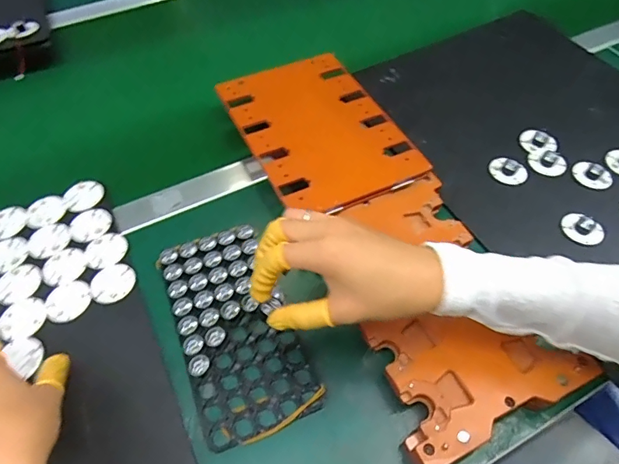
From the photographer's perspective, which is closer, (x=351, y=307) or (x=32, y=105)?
(x=351, y=307)

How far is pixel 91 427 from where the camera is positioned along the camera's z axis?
14.63 inches

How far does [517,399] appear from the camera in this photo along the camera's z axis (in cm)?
35.7

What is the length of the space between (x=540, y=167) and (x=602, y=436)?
0.312 metres

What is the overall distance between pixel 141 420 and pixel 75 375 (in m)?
0.070

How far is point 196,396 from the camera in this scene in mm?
377

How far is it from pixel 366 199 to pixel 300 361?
0.174 m

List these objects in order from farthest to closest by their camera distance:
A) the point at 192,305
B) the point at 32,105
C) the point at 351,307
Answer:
the point at 32,105, the point at 192,305, the point at 351,307

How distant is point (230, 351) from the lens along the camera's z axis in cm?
40.1

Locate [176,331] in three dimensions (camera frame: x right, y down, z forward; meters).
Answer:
(-0.119, 0.090, 0.406)

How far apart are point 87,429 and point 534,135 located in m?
0.557

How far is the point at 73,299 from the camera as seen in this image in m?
0.426

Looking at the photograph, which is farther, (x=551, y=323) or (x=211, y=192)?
(x=211, y=192)

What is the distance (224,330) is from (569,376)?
0.951 feet

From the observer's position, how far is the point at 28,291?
43.1cm

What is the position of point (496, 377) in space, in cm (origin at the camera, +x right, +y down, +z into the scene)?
(15.4, 11.9, 37.1)

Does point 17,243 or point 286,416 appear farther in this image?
point 17,243

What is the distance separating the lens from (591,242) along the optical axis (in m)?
0.465

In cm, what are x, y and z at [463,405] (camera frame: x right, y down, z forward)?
(12.1, 13.6, 35.6)

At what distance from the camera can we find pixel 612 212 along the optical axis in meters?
0.500

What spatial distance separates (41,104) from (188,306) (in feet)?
1.273

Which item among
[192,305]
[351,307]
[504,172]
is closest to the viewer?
[351,307]

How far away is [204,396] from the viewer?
379 mm
